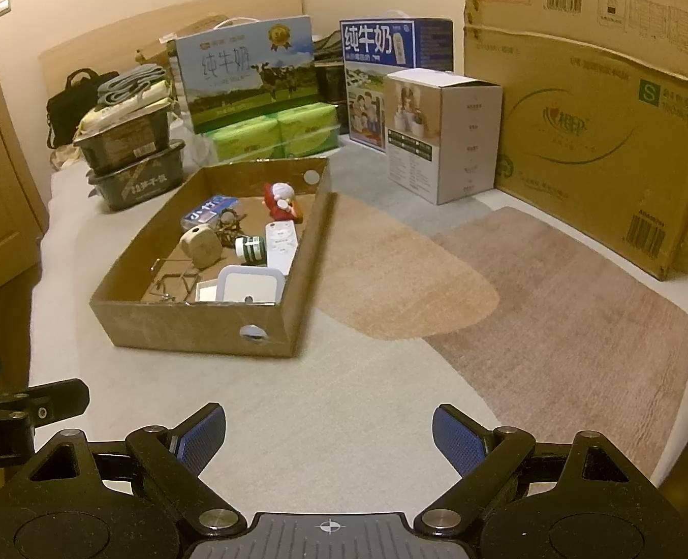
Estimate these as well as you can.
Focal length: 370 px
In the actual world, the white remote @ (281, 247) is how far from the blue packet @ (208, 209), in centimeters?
15.3
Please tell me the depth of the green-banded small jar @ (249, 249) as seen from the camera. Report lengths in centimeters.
43.7
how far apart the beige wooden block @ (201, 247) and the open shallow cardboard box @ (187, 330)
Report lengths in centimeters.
14.2
